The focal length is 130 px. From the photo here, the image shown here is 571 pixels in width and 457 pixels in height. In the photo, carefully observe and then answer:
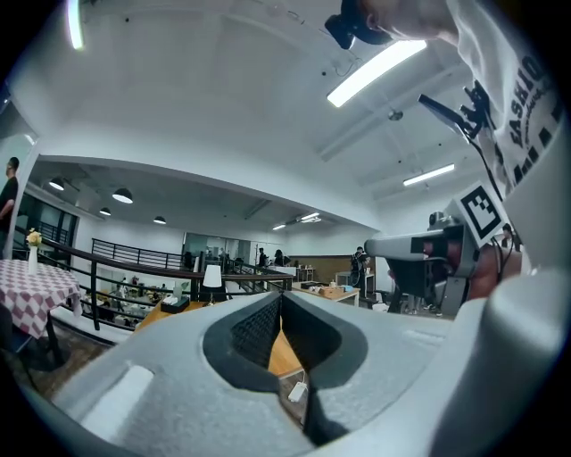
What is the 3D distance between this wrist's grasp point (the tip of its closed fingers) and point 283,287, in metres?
2.112

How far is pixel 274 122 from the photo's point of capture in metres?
2.215

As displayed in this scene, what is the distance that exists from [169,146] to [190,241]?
535.9 cm

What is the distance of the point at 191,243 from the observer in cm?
555.8

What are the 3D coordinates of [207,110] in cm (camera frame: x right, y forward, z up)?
(-121.9, 163.0, 191.6)

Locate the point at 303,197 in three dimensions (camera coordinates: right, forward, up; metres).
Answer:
(0.377, 2.276, 0.504)

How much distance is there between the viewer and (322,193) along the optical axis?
2.578 metres

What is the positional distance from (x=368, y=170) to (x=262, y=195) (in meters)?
3.067

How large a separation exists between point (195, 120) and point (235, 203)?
4153 millimetres

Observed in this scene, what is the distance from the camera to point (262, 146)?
2.064 metres

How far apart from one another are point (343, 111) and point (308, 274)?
5872mm

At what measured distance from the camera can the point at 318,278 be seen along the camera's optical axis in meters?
5.754

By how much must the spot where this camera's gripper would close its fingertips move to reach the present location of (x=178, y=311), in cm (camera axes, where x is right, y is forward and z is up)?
(-75.1, 62.7, -56.3)

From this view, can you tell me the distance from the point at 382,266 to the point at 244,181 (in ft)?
15.448

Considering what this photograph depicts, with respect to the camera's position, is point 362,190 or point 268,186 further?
point 362,190

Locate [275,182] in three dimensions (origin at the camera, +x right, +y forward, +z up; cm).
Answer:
(-10.4, 203.7, 69.1)

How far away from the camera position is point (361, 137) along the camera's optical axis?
2.029m

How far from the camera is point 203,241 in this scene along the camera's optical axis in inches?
231.48

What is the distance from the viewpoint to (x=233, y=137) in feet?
5.942

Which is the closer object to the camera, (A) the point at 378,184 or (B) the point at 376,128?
(B) the point at 376,128

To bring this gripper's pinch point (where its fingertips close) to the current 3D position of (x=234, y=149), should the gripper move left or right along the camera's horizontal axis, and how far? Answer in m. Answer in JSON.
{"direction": "left", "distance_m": 0.714}

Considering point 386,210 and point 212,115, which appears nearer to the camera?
point 212,115

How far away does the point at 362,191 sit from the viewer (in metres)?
3.579

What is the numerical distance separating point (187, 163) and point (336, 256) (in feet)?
18.210

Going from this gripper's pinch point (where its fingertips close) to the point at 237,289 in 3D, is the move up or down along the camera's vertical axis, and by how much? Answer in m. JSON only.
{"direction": "down", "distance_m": 2.213}

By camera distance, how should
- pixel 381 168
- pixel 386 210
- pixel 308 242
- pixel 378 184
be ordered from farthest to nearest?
pixel 308 242, pixel 386 210, pixel 378 184, pixel 381 168

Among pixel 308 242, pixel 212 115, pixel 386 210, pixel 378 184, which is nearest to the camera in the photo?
pixel 212 115
